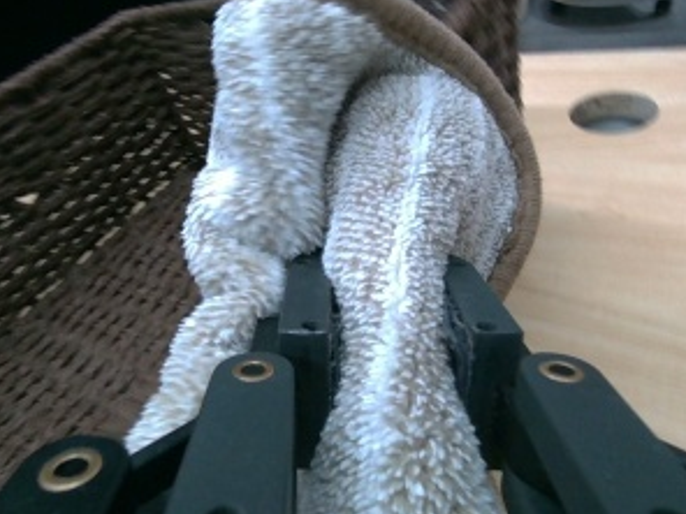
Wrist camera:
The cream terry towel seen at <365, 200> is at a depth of 3.8 in.
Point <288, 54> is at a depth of 3.8 in.
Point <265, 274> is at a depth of 3.7 in.
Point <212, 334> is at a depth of 3.5 in.
